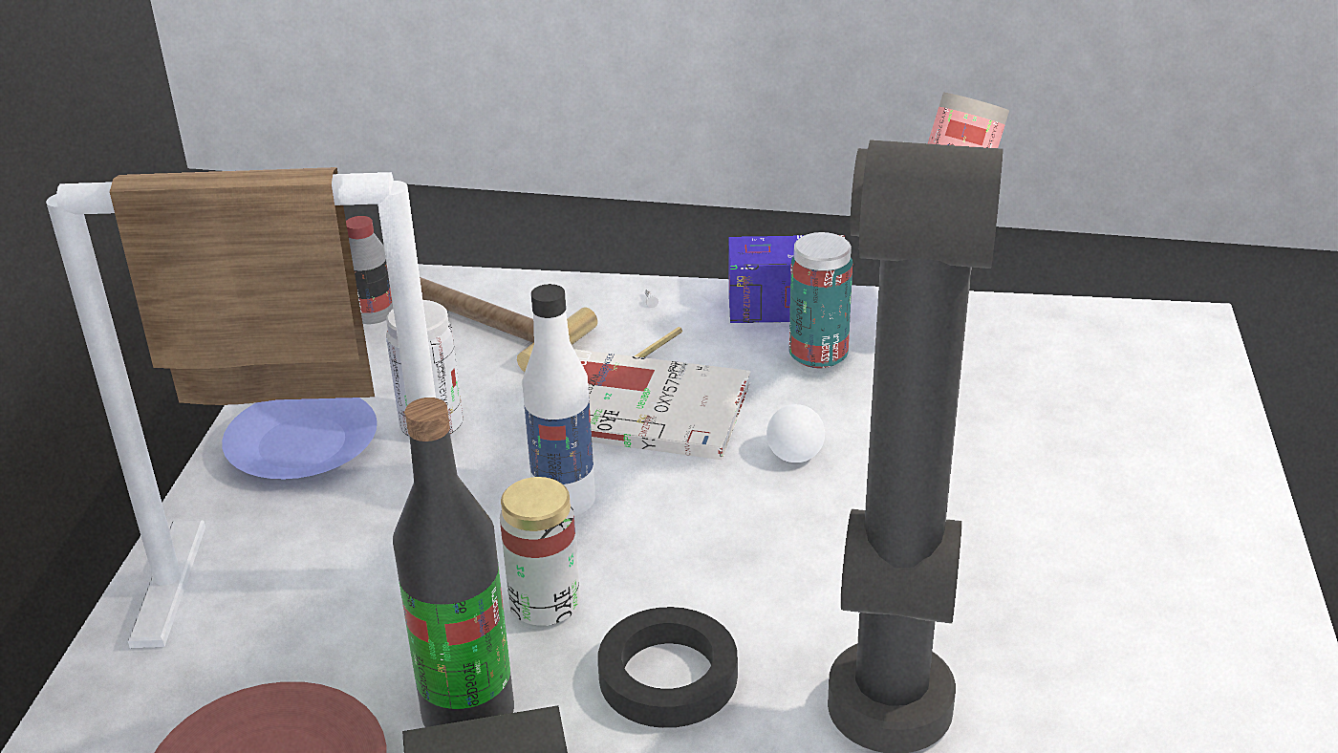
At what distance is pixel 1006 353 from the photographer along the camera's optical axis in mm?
1667

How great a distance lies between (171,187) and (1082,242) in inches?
116.85

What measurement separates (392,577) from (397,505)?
0.10m

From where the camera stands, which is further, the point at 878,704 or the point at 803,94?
the point at 803,94

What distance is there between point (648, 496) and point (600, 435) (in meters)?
0.10

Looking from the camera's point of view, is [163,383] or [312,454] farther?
[163,383]

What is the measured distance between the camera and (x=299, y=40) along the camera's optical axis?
393.3 centimetres

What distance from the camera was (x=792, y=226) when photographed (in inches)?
152.16

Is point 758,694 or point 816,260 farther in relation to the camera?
point 816,260

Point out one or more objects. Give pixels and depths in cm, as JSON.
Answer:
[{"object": "bottle", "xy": [369, 270], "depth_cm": 171.0}]

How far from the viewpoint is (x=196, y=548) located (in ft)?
4.66

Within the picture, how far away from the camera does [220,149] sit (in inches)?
164.07

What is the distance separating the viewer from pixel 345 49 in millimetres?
3921

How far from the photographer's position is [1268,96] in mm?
3522

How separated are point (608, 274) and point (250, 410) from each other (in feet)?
1.51

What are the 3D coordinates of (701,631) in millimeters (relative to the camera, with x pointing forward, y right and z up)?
(1288, 27, -214)

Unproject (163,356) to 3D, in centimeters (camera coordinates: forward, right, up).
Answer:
(122.7, -40.4, 1.6)

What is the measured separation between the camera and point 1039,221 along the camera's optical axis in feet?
12.50
